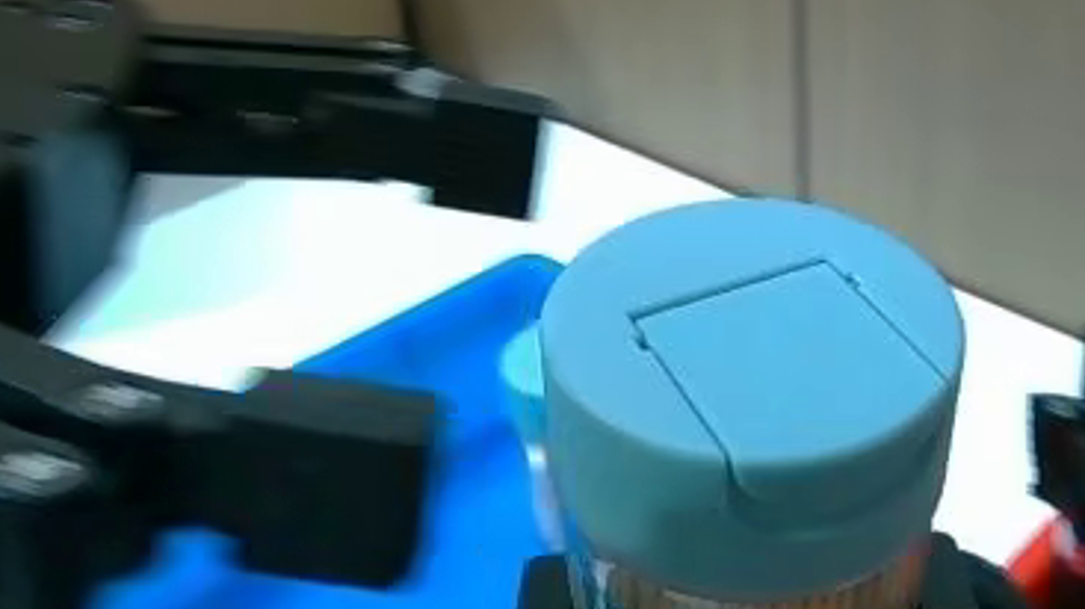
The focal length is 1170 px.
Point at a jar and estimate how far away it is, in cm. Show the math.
Location: (749, 356)
Endpoints: (564, 522), (936, 504)
Size in pixels = sqrt((936 - 564)^2 + (522 - 504)^2) = 372 px
Physical size: about 4.0 cm
Depth = focal length * physical size / size in pixels = 1170 * 4.0 / 372 = 12.6 cm
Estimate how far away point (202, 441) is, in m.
0.100
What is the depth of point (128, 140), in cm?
15.5
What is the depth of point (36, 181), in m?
0.125
